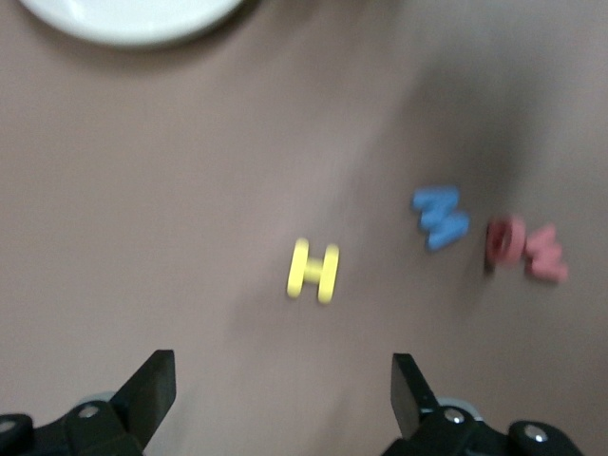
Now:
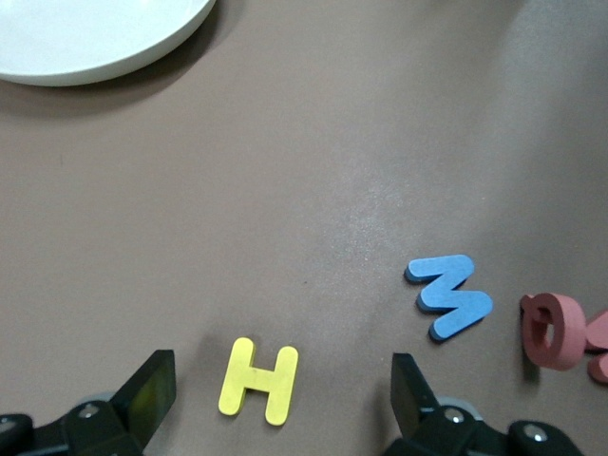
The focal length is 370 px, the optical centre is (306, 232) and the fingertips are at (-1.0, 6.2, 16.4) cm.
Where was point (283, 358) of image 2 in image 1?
[329, 254]
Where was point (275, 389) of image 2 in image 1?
[324, 278]
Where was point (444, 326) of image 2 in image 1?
[435, 240]
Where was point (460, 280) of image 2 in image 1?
[448, 207]
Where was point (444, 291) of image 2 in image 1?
[436, 214]
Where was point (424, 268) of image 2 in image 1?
[424, 198]
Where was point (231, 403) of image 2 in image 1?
[294, 290]
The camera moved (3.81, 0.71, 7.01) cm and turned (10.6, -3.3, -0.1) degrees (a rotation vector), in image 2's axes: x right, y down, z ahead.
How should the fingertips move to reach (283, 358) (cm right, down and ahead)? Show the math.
Same point in image 1: (329, 254)
Lens distortion: small
Without the rotation = (329, 254) rotated by (-10.6, 3.3, 0.1) degrees = (351, 325)
Disparity in x = 351 − 283 = 68 px
Pixels from centre = 351 − 306 = 45 px
Depth = (focal length × move right − pixels from centre × move ahead) / disparity = (370 × 3.81 − 45 × 7.01) / 68 = (1409.7 − 315.45) / 68 = 1094.25 / 68 = 16.1 cm
Right of the camera = (x − centre x) × depth / focal length = (283 − 306) × 16.1 / 370 = -1.0 cm
Down from the camera = (y − centre y) × depth / focal length = (358 − 232) × 16.1 / 370 = 5.5 cm
From the fingertips = (right, down, depth) − fingertips = (-1.0, 5.5, 16.1) − (-1.0, 6.2, 16.4) = (0.0, -0.7, -0.3) cm
Between the fingers? yes
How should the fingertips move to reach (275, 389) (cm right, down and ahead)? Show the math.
Same point in image 1: (324, 278)
Lens distortion: small
Without the rotation = (324, 278) rotated by (-10.6, 3.3, 0.1) degrees = (347, 350)
Disparity in x = 347 − 275 = 72 px
Pixels from centre = 347 − 306 = 41 px
Depth = (focal length × move right − pixels from centre × move ahead) / disparity = (370 × 3.81 − 41 × 7.01) / 72 = (1409.7 − 287.41) / 72 = 1122.29 / 72 = 15.6 cm
Right of the camera = (x − centre x) × depth / focal length = (275 − 306) × 15.6 / 370 = -1.3 cm
Down from the camera = (y − centre y) × depth / focal length = (389 − 232) × 15.6 / 370 = 6.6 cm
From the fingertips = (right, down, depth) − fingertips = (-1.3, 6.6, 15.6) − (-1.0, 6.2, 16.4) = (-0.3, 0.4, -0.8) cm
Between the fingers? yes
